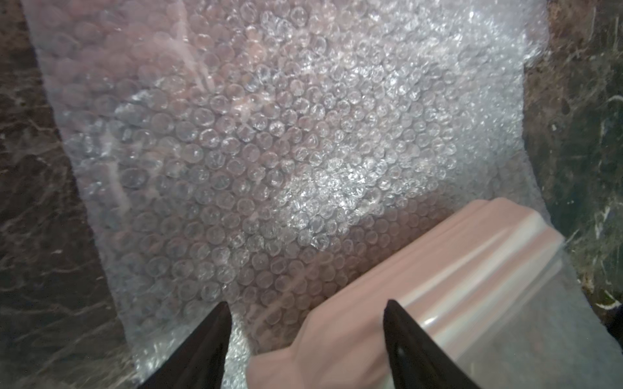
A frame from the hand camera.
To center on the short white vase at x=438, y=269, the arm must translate right.
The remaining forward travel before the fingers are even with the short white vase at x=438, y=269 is 2cm.
